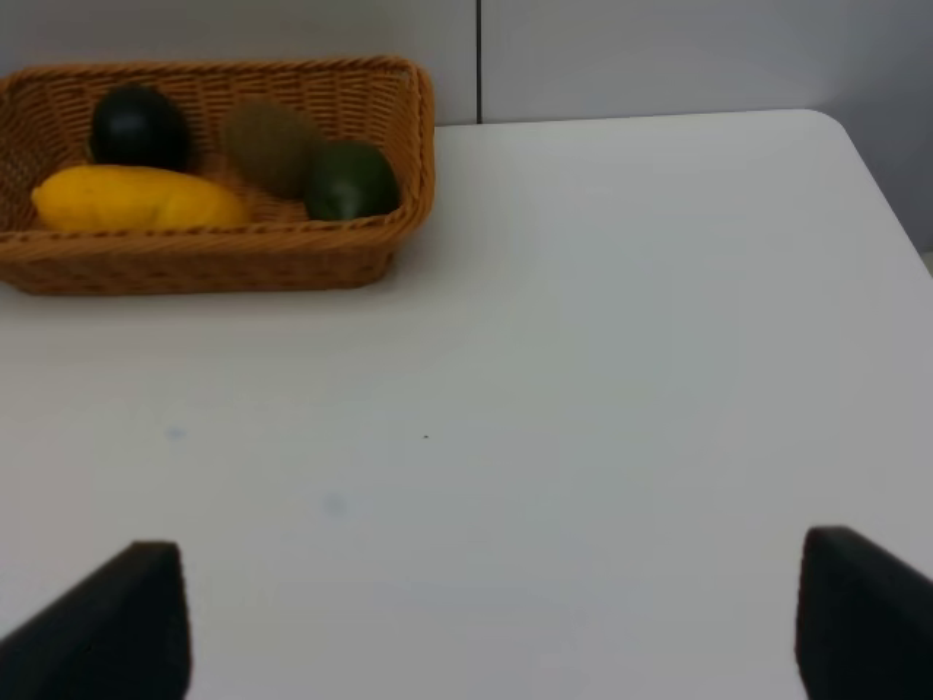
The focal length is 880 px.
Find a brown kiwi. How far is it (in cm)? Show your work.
Pixel: (270, 142)
Edges: (253, 182), (285, 107)
Apparent span = √((285 − 253)² + (182 − 107)²) = 82 px
Actual span ≈ 5.2 cm
Depth = focal length × actual span / apparent span = 880 × 5.2 / 82 = 55.8 cm
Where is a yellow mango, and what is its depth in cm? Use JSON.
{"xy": [85, 197], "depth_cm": 48.7}
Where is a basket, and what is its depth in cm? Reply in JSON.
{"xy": [376, 101], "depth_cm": 60.2}
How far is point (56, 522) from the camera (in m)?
0.411
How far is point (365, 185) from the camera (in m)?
0.499
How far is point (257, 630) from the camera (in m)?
0.369
